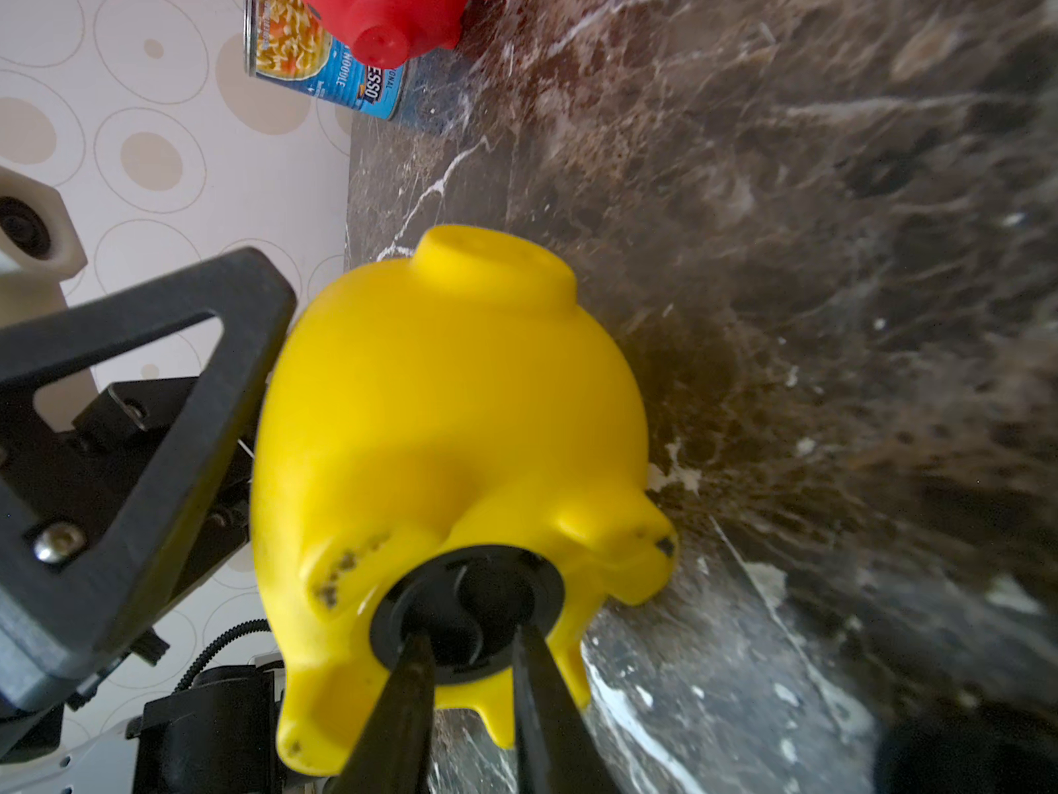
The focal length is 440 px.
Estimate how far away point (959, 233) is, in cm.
7.3
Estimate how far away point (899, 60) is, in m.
0.08
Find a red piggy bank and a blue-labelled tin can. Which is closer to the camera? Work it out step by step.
Red piggy bank: at (390, 31), depth: about 20.7 cm
Blue-labelled tin can: at (293, 53), depth: about 31.9 cm
Comparison: 20.7 < 31.9
Answer: red piggy bank
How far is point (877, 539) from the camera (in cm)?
8.1
